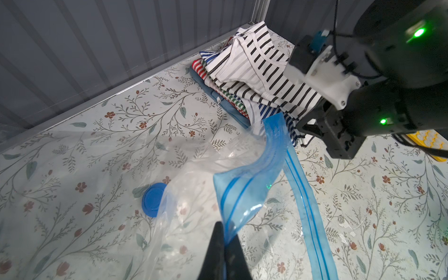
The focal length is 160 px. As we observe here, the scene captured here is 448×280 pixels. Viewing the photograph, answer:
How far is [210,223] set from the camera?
27.2 cm

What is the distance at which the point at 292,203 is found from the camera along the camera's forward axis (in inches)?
12.06

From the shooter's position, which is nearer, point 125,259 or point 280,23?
point 125,259

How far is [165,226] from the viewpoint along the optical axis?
260 millimetres

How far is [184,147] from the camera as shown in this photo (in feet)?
1.08

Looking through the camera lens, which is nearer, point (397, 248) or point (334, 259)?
point (334, 259)

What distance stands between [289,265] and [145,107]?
1.314 feet

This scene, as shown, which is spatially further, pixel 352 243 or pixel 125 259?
pixel 352 243

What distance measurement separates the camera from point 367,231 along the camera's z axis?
0.30 m

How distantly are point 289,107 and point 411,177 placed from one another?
33.2 cm

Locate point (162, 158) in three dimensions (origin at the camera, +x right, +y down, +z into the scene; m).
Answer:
(-0.120, 0.034, 0.313)

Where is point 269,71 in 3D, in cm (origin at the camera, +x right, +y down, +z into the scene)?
(10.8, -15.2, 37.9)

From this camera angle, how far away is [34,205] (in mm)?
250

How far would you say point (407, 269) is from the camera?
278 millimetres

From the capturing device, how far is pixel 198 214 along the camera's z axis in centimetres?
27.5

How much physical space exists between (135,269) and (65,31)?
389 mm

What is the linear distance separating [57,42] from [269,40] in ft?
1.44
